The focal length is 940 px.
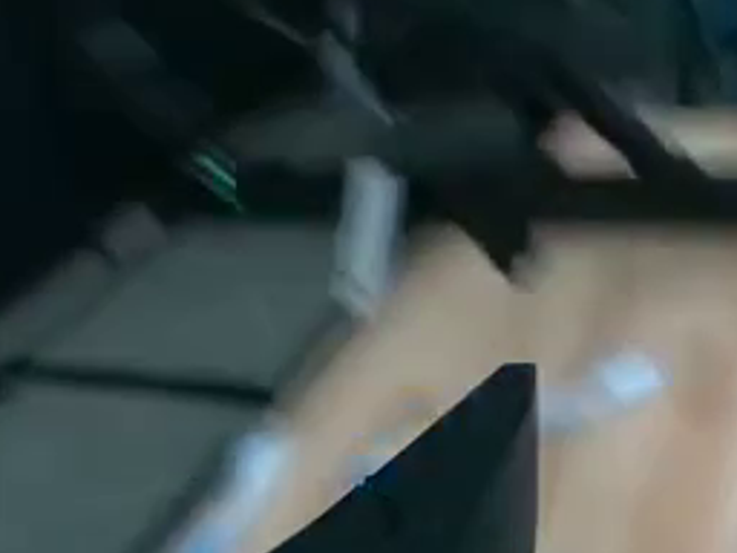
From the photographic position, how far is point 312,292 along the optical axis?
71.8 cm

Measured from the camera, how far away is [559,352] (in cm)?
56.9

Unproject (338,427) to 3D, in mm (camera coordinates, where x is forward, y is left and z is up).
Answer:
(567, 14, -88)

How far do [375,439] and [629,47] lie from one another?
0.885ft

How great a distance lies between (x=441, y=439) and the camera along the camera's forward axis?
0.09 metres

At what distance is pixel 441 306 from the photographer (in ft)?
2.12

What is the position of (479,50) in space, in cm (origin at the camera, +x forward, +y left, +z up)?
(40.5, -4.9, 9.8)

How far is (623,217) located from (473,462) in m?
0.61

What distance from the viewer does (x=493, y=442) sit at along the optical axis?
0.272ft

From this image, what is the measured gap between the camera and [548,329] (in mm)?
589

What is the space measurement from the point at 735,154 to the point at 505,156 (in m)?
0.41

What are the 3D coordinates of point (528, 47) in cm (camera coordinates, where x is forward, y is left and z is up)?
(40.7, -7.1, 10.1)

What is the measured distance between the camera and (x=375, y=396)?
585 millimetres

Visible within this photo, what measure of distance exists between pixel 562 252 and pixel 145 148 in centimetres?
37.9

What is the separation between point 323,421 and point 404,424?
5.2cm

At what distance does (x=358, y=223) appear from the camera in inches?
27.21

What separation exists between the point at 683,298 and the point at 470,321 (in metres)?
0.14

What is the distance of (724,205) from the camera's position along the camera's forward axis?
0.62 m
